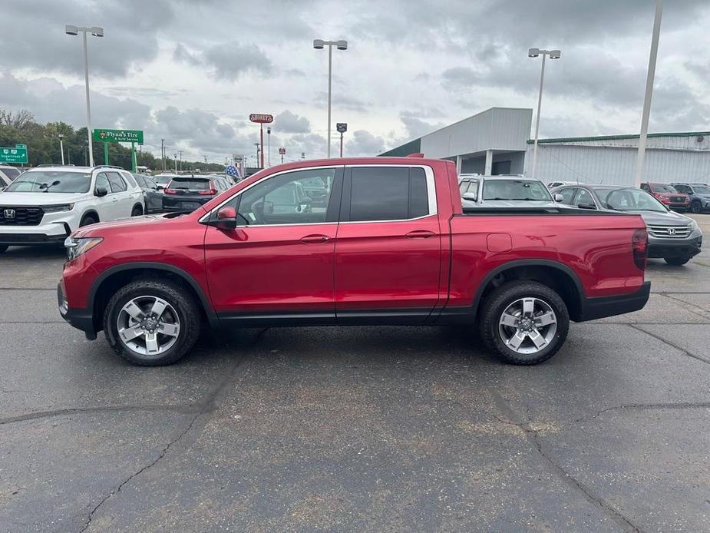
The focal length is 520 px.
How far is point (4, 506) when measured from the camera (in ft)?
8.87

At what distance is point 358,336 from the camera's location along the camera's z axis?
18.4 feet

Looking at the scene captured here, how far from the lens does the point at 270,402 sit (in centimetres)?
396

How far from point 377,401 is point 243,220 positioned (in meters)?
1.92

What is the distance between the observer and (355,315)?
15.0ft

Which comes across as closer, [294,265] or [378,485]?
[378,485]

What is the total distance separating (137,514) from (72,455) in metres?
0.84

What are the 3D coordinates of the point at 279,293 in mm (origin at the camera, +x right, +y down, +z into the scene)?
(-661, 237, 4508)

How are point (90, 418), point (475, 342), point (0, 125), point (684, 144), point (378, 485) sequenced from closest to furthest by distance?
point (378, 485), point (90, 418), point (475, 342), point (684, 144), point (0, 125)

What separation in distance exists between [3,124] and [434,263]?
85.5 metres

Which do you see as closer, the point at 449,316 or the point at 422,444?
the point at 422,444

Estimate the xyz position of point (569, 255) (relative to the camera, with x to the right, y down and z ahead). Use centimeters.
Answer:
(191, -10, 461)

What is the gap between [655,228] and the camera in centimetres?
988

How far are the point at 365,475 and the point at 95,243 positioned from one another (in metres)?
3.10

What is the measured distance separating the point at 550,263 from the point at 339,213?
1.93 metres

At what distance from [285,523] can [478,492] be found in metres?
1.07

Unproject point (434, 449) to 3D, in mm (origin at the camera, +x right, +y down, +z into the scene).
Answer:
(506, 1171, 3314)

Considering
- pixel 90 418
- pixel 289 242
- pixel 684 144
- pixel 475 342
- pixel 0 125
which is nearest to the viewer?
pixel 90 418

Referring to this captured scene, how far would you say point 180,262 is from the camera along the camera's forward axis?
175 inches

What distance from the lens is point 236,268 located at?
14.6 feet

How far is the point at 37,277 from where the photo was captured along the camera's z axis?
868cm

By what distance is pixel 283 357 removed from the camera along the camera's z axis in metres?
4.93

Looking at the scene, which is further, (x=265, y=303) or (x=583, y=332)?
(x=583, y=332)
